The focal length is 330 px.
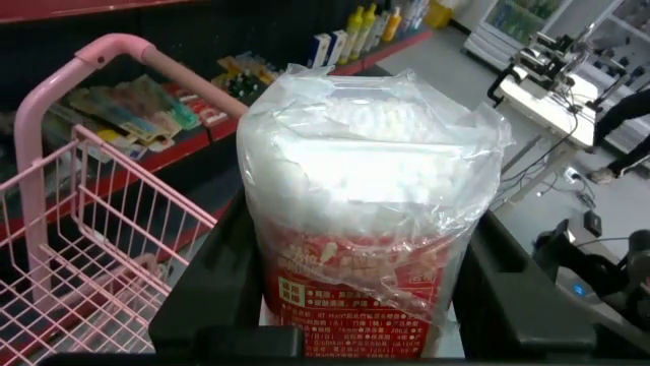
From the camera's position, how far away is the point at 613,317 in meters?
1.387

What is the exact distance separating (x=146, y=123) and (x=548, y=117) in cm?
133.3

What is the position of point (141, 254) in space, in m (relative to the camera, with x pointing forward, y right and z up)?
(0.958, -0.510, -0.194)

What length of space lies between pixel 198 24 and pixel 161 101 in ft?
0.945

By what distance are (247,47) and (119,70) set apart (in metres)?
0.460

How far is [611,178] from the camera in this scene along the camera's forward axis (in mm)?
2465

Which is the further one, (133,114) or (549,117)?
(549,117)

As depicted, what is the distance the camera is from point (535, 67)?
4.133 feet

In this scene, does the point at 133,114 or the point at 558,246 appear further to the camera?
the point at 558,246

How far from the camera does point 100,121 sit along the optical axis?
0.799 metres

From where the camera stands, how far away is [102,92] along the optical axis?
0.861 m

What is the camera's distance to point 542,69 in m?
1.252

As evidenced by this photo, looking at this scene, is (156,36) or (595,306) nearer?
(156,36)

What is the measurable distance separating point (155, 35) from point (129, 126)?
30.4 cm

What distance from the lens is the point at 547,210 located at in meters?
2.042

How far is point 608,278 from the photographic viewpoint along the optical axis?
150.8 cm

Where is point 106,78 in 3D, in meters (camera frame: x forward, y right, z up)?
(0.903, -0.580, 0.293)
